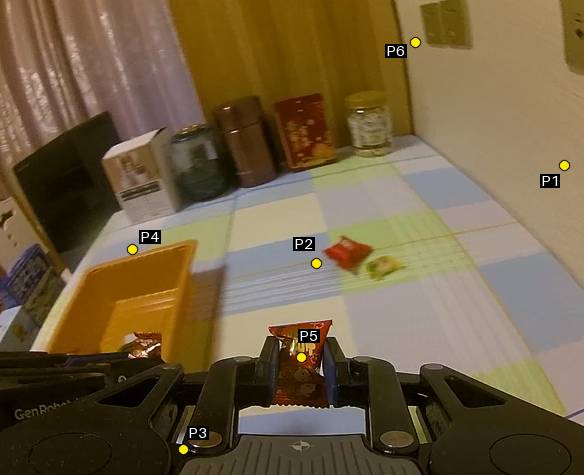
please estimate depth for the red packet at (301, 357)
~12.9 centimetres
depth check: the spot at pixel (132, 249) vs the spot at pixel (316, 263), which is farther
the spot at pixel (132, 249)
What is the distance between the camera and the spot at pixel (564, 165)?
~28.8 centimetres
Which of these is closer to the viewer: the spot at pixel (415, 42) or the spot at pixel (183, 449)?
the spot at pixel (183, 449)
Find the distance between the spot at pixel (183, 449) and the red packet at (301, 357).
~8.3 centimetres
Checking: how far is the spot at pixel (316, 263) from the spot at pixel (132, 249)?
~42.1 centimetres
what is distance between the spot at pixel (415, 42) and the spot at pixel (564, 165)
~46.9 centimetres
